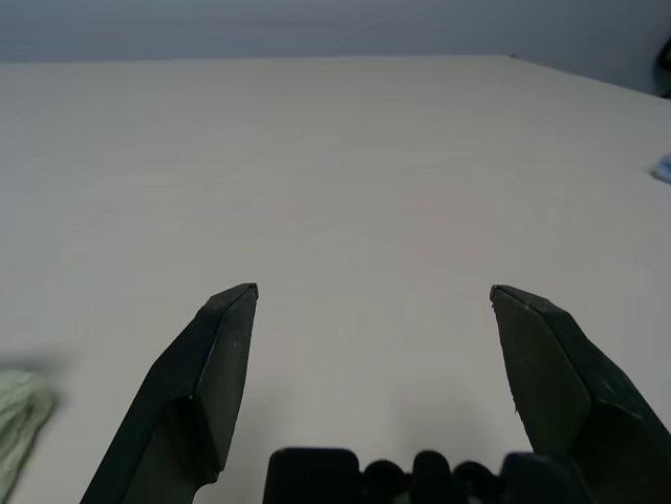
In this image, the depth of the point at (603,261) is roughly 30.5cm.
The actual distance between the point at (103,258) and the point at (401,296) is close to 21.8cm.
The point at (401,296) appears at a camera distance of 28.2cm.
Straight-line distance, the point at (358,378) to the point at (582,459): 15.3cm.
